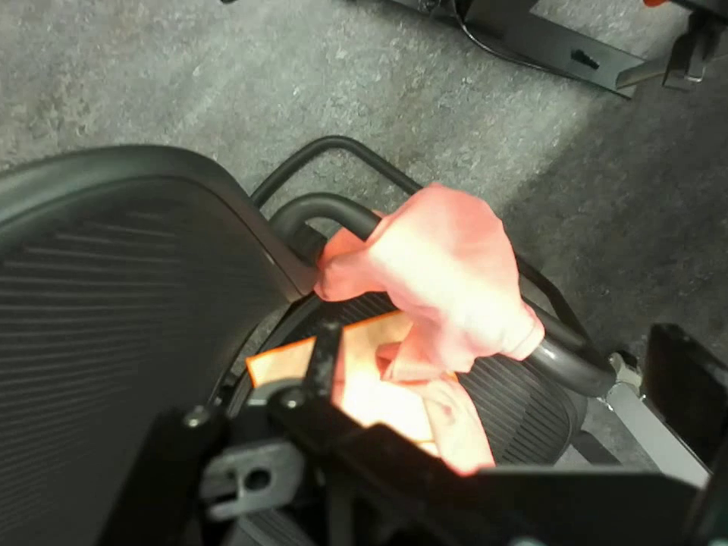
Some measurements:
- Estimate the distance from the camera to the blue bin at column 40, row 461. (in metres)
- I can't spot any blue bin.
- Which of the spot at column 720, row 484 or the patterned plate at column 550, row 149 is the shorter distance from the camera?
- I don't see the patterned plate anywhere in the frame.
